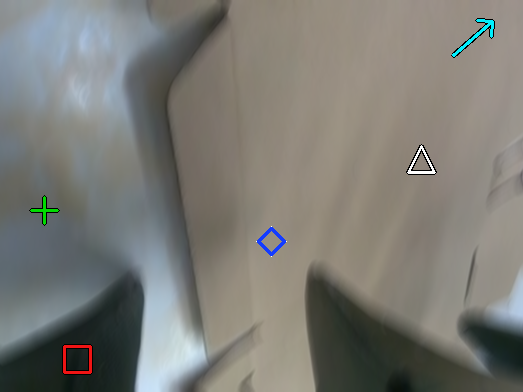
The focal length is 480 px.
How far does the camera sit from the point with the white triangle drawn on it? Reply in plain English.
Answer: As far as I can tell, the point with the white triangle drawn on it is 239 mm from the camera.
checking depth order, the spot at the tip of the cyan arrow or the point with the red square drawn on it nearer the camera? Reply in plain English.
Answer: Weighing the spot at the tip of the cyan arrow against the point with the red square drawn on it for camera distance, the nearer is the point with the red square drawn on it.
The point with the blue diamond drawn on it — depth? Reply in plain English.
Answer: The distance from the camera to the point with the blue diamond drawn on it is 185 mm.
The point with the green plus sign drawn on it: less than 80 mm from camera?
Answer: no
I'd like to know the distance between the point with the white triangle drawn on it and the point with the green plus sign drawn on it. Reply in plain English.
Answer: In the real scene, the point with the white triangle drawn on it and the point with the green plus sign drawn on it are separated by 181 mm, point to point.
